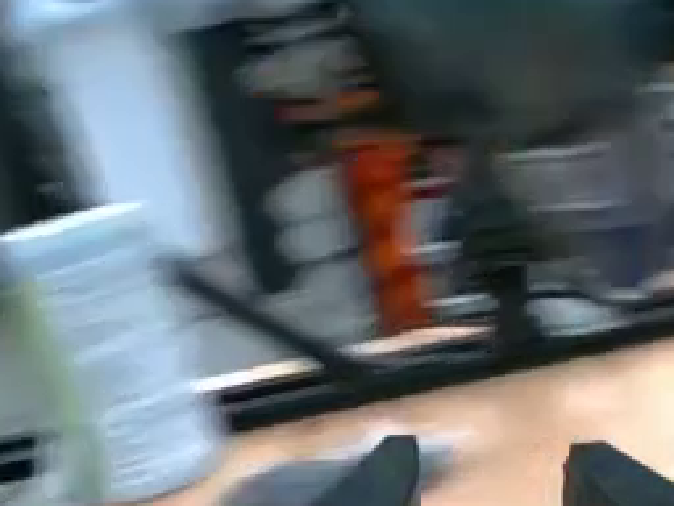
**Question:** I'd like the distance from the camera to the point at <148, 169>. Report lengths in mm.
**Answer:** 4789 millimetres.

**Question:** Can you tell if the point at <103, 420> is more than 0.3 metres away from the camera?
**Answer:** Yes.

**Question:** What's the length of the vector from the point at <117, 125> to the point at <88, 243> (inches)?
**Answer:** 169.3 inches.

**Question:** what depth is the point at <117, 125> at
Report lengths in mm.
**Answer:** 4743 millimetres.

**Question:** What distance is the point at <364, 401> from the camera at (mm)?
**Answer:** 721 millimetres.

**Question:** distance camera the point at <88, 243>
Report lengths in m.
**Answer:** 0.614 metres.

